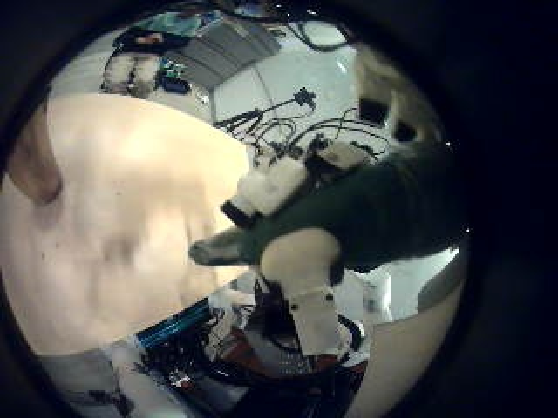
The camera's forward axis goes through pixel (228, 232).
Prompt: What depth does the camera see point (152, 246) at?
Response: around 343 mm

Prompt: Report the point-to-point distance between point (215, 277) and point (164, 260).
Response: around 237 mm

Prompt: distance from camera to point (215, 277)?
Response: around 530 mm

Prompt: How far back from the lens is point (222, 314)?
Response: around 550 mm

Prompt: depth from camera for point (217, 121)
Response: around 1447 mm

